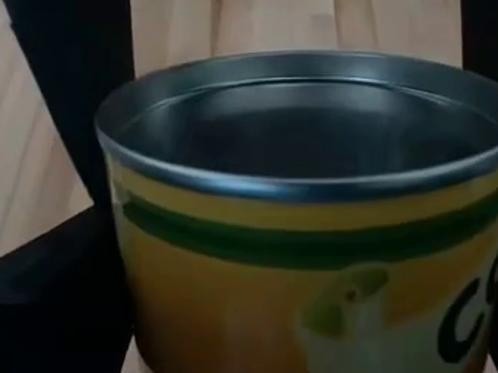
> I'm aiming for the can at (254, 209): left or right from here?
I'm going with left.
